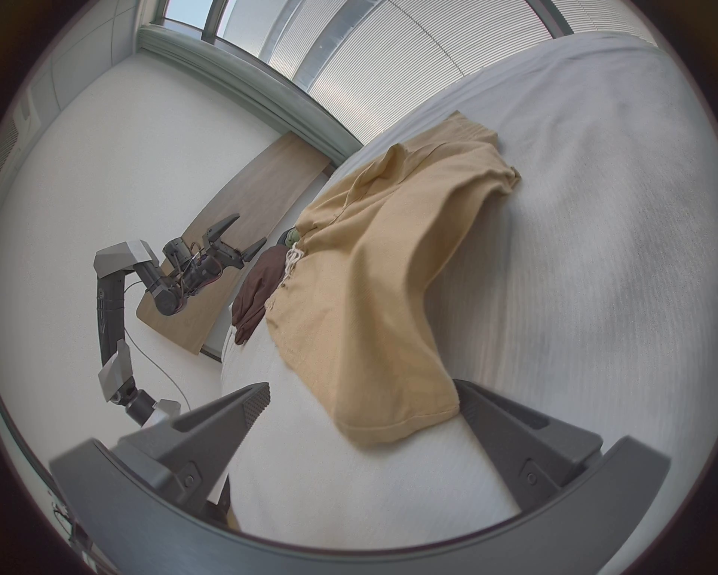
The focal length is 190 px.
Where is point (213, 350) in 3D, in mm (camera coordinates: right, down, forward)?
(-741, 318, 820)

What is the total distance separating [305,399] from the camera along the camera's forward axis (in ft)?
0.51

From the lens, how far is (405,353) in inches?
3.15

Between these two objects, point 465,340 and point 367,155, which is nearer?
point 465,340

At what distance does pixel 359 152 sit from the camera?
1.01 m

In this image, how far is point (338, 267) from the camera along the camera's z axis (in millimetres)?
231

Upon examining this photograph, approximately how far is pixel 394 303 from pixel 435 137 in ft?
0.84

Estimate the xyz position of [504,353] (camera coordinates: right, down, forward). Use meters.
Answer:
(0.061, 0.027, 0.066)

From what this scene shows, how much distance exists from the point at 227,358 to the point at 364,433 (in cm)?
71.6

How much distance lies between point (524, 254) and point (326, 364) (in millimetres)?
160

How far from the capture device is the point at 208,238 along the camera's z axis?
31.3 centimetres

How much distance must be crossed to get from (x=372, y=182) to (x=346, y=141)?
1.22m

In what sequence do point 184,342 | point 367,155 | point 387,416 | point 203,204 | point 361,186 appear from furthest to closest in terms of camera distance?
point 203,204, point 184,342, point 367,155, point 361,186, point 387,416

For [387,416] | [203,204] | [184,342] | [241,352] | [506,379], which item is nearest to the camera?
[506,379]

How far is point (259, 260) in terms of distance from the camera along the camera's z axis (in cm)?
61.5

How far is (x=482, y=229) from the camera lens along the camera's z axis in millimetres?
106

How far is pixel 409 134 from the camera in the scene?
0.38m

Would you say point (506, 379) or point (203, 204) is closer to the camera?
point (506, 379)

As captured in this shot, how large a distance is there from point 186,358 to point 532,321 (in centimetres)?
112.9

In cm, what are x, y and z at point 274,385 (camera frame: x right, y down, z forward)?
(-10.5, 12.1, 21.4)

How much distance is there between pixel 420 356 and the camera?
0.248 ft

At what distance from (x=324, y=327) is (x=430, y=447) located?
14.2 cm

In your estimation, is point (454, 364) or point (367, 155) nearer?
point (454, 364)
